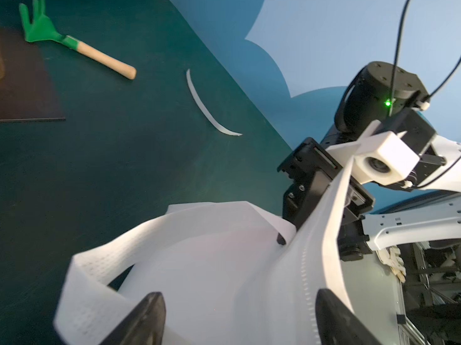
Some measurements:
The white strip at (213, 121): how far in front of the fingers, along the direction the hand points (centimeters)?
42.1 cm

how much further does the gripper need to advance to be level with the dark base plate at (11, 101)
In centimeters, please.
21.3 cm

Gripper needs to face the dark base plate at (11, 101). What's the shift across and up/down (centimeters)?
29.2 cm to the left, then 4.4 cm up

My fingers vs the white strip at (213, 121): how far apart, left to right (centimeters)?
6.6 cm to the left

